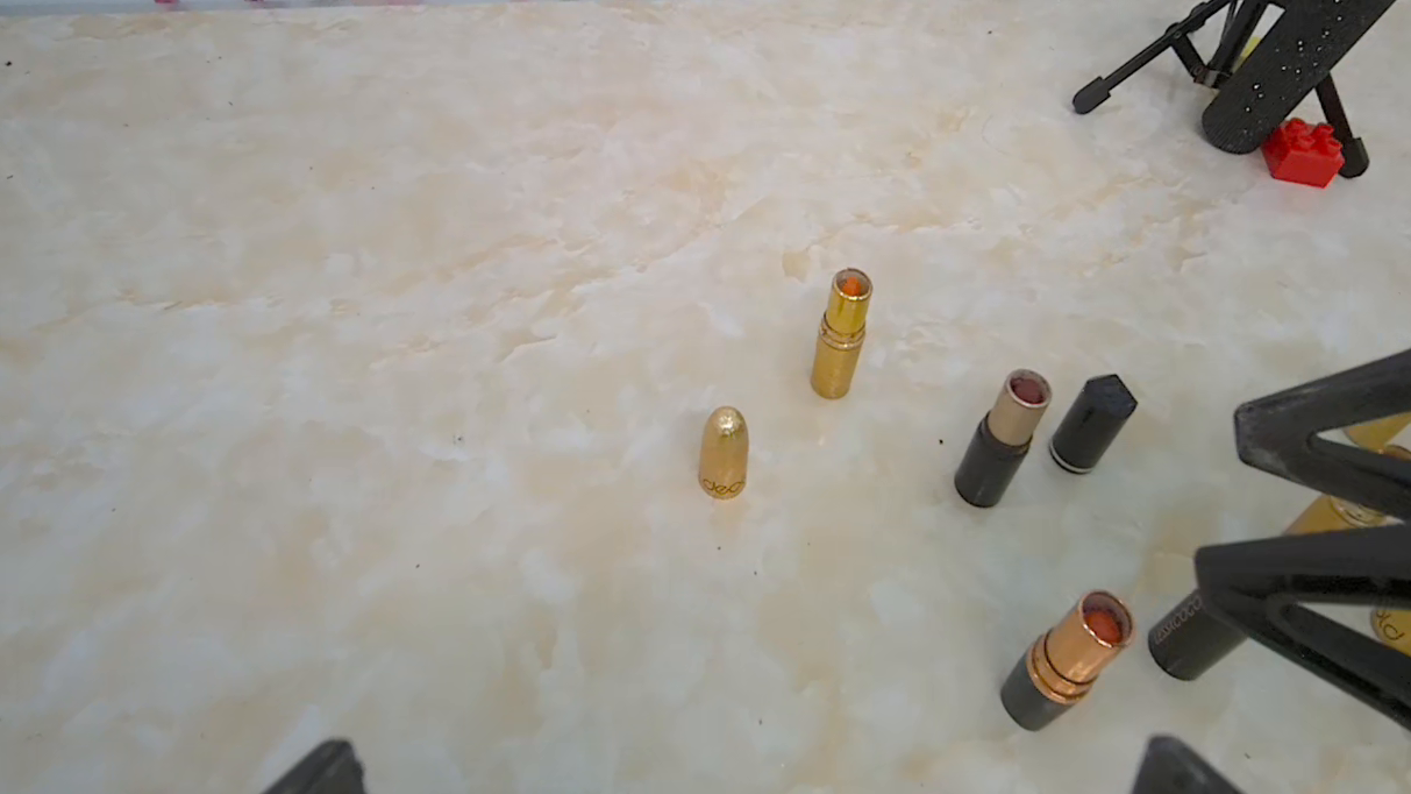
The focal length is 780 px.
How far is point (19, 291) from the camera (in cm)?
34.2
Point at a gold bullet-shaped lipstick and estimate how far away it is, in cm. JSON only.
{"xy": [852, 285], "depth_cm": 31.3}
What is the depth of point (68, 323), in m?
0.33
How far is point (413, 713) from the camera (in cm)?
25.2
